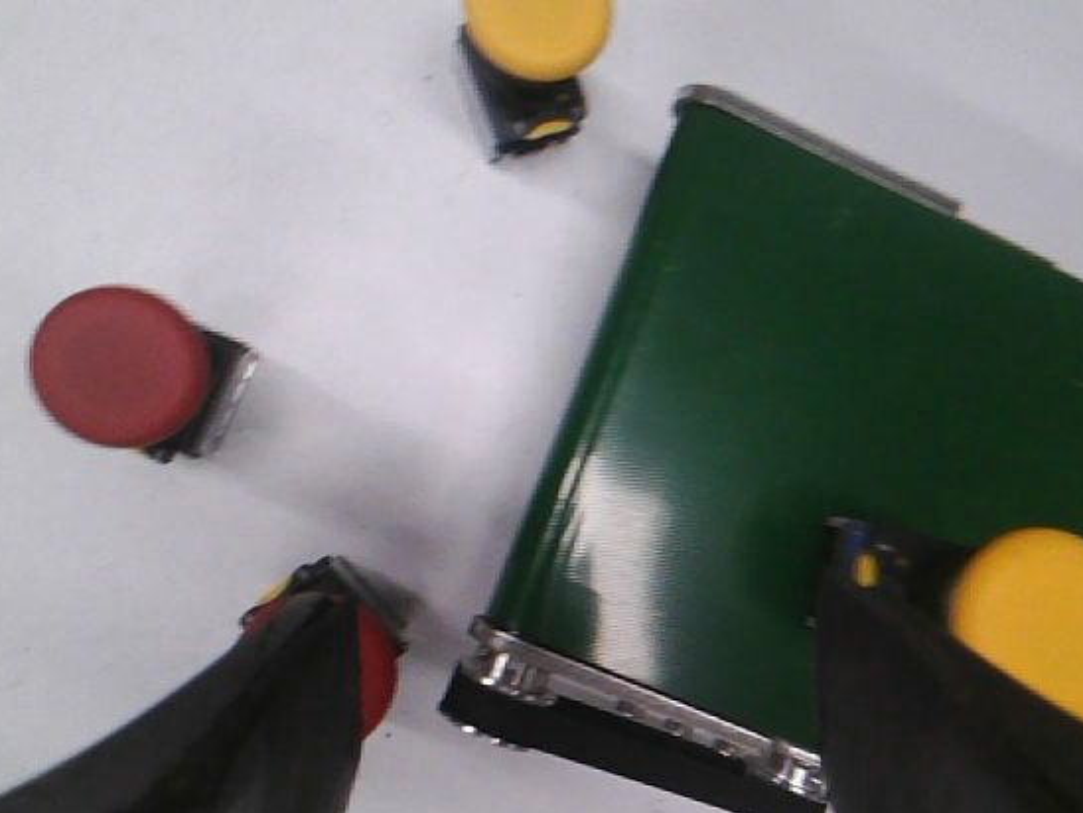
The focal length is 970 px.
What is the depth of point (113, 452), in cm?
29.2
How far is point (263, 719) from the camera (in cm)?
8.9
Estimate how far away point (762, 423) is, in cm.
25.4
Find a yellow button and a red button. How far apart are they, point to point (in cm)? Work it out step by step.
Yellow button: at (1044, 602), depth ~ 21.9 cm
Red button: at (119, 360), depth ~ 22.2 cm
Gap across the image ~ 21.6 cm
Depth gap = 22.2 - 21.9 = 0.3 cm
Total distance = sqrt(gap across the image**2 + depth gap**2) = sqrt(21.6**2 + 0.3**2) = 21.6 cm
